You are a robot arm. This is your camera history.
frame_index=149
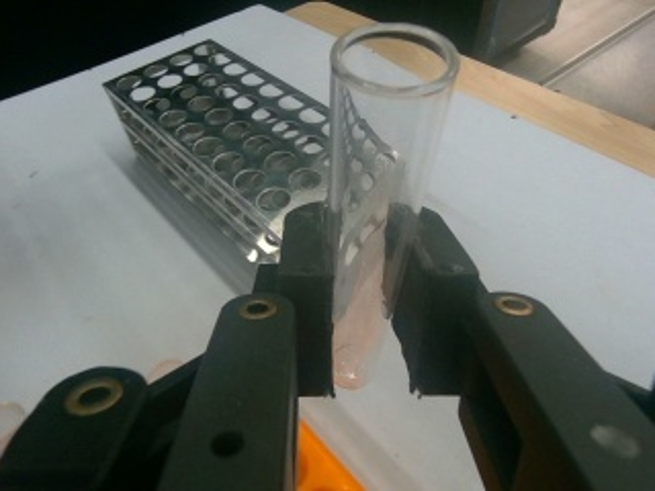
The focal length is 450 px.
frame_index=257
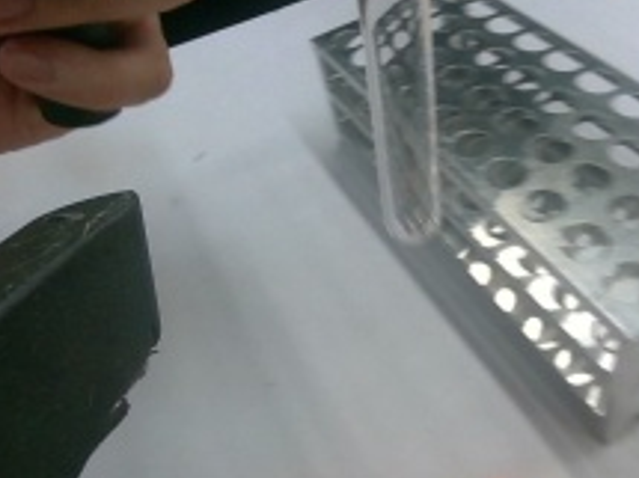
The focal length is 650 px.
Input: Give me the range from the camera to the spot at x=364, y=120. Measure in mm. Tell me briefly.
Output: The spot at x=364, y=120 sits about 343 millimeters away.
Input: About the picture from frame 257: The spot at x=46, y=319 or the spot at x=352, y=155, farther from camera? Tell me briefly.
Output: The spot at x=352, y=155 is the more distant one.
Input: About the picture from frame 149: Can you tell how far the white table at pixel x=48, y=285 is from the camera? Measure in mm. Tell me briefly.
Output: 309 millimeters from the camera.
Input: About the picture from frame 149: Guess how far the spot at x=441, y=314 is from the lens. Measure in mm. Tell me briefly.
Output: About 79 millimeters from the camera.
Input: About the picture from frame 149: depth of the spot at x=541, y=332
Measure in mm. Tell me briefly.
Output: It's about 68 millimeters away.
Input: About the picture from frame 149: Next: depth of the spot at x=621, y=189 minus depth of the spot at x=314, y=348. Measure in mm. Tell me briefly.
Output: 269 millimeters farther.
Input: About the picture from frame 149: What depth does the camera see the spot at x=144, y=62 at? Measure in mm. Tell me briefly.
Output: 521 millimeters or so.
